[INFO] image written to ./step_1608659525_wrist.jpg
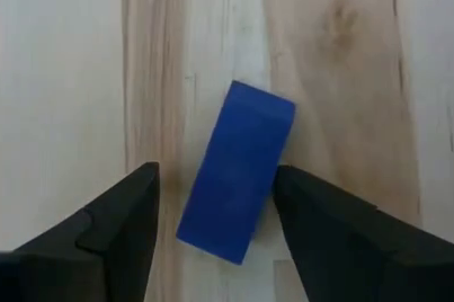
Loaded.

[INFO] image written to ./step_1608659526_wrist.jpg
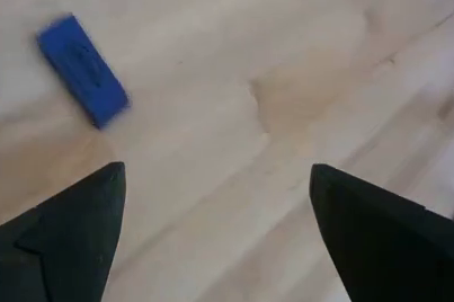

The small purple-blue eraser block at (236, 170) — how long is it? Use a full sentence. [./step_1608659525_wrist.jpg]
Measured end to end, the small purple-blue eraser block at (236, 170) is approximately 1.6 in.
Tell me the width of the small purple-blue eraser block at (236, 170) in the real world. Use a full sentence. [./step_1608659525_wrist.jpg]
The small purple-blue eraser block at (236, 170) is approximately 0.7 in in width.
